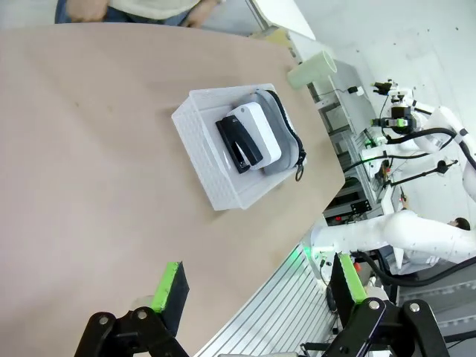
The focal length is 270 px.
From where the picture was taken, the white perforated basket is about 42.9 cm away.
Between the white rounded box and the pale green cup, the one that comes first in depth is the white rounded box.
The physical width of the small black stapler comes out to 5.3 cm.
